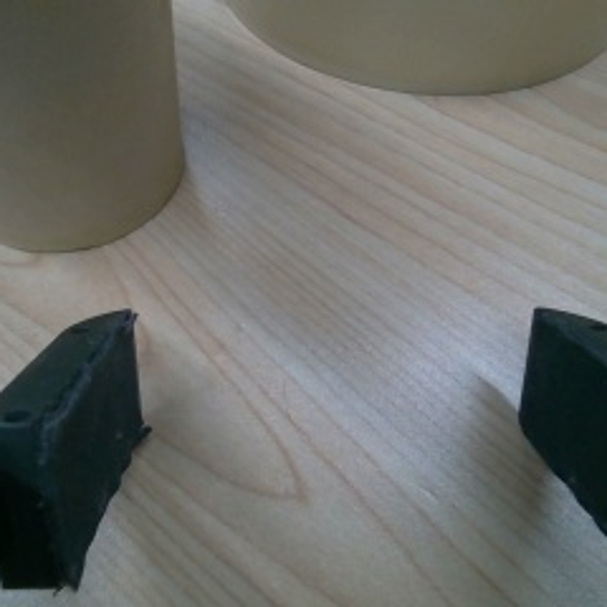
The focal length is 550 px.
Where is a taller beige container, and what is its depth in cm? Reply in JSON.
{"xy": [438, 46], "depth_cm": 13.6}
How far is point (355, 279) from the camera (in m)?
0.119
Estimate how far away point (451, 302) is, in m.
0.117
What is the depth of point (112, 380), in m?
0.079
